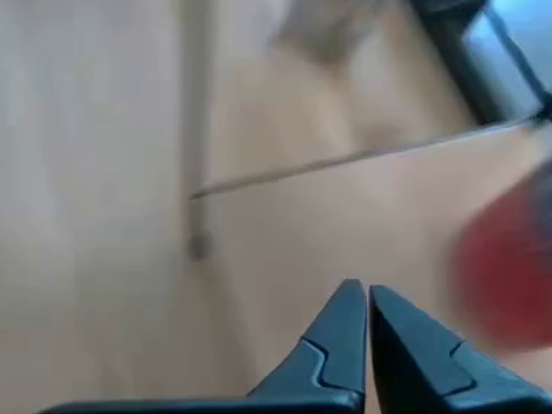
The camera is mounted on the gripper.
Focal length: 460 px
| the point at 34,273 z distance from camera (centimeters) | 20.8 |
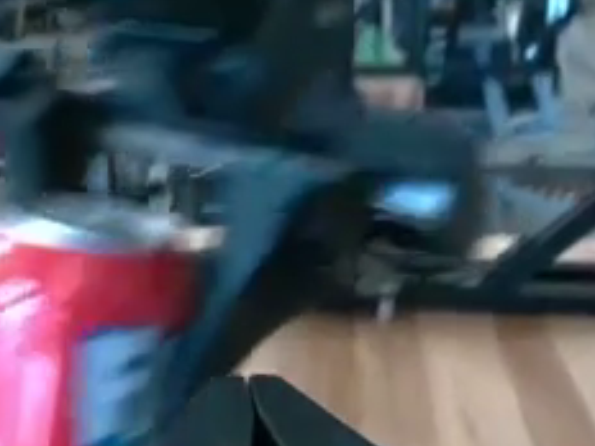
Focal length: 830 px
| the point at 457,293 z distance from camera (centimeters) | 72.4 |
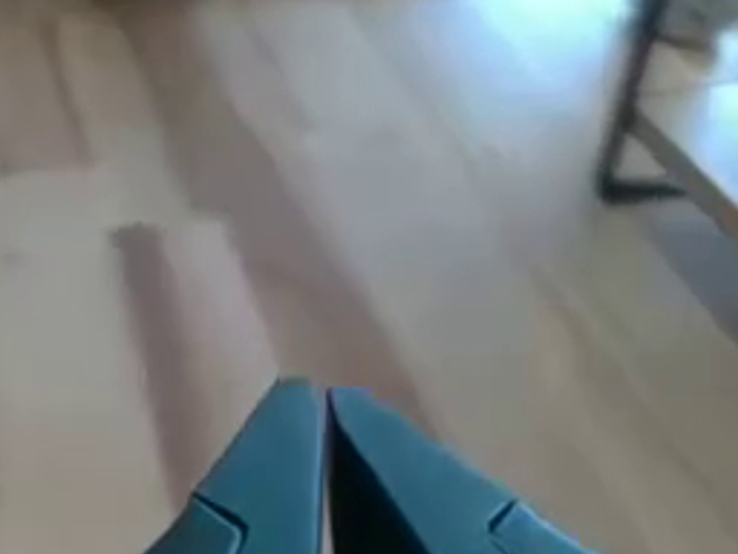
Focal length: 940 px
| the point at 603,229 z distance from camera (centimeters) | 39.2 |
